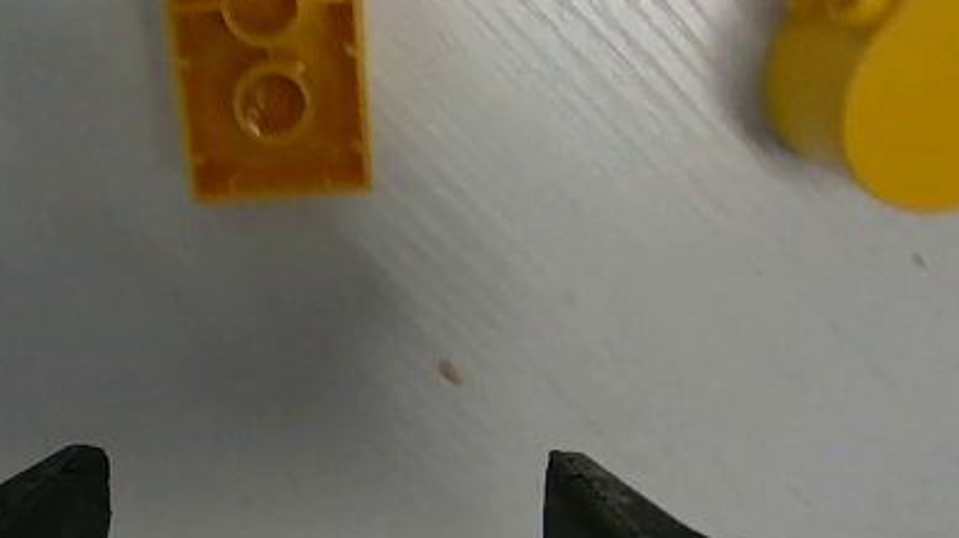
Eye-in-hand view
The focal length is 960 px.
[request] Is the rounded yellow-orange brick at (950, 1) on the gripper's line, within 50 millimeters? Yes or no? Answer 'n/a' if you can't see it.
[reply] no
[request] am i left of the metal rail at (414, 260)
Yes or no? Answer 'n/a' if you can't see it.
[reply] n/a
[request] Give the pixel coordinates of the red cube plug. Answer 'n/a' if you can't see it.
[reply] n/a
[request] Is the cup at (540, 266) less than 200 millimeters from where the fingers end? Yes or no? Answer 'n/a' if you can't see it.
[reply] n/a
